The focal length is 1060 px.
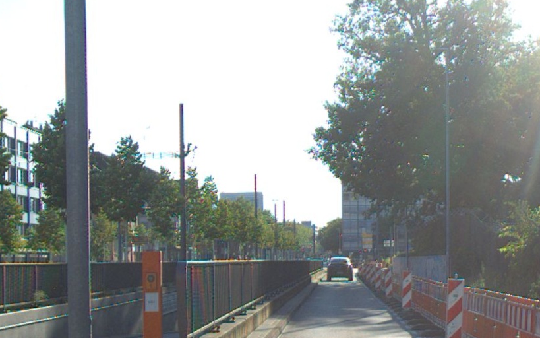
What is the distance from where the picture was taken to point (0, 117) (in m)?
25.0

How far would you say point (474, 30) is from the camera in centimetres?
7082

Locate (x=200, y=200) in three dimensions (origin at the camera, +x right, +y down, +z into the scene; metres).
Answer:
(-4.11, 1.79, 64.21)

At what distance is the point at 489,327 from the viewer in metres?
16.7

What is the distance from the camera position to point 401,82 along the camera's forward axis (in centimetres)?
6968

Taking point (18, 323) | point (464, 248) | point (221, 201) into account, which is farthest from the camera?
point (221, 201)

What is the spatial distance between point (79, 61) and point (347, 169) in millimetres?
65131

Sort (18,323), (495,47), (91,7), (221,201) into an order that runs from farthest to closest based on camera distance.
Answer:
(221,201), (495,47), (18,323), (91,7)

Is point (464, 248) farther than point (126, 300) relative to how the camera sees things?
Yes

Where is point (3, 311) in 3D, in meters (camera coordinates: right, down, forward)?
(-5.70, 2.93, 23.44)

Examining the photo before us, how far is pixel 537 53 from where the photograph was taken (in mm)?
62641

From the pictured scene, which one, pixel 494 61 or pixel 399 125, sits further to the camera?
pixel 399 125

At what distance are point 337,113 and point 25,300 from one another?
56.4 metres

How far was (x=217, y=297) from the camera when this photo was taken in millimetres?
16237

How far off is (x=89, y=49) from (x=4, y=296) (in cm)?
1678

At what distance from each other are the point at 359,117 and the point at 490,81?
15977 mm

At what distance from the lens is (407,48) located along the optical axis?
230 ft

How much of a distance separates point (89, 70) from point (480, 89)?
213 ft

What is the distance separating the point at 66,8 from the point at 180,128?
177ft

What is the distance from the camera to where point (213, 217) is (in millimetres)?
64903

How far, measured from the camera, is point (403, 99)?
66085mm

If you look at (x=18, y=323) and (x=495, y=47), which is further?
(x=495, y=47)

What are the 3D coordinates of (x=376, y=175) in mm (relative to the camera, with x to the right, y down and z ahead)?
(6939, 402, 69595)
